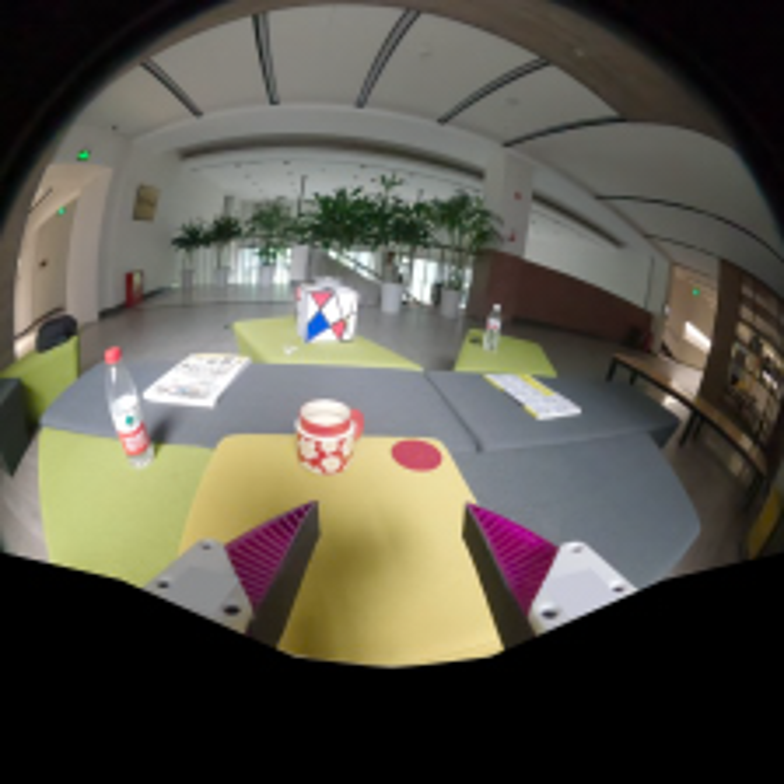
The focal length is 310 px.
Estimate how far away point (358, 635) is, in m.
0.23
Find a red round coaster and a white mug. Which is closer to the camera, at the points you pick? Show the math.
Red round coaster: at (418, 456), depth ≈ 53.2 cm
White mug: at (327, 435), depth ≈ 42.9 cm
Compare the depths: 42.9 < 53.2
Closer: white mug
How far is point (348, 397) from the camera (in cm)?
81.7
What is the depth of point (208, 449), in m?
0.52
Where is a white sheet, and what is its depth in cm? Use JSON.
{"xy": [537, 397], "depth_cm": 95.2}
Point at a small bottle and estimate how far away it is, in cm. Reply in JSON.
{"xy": [495, 323], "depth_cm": 142.4}
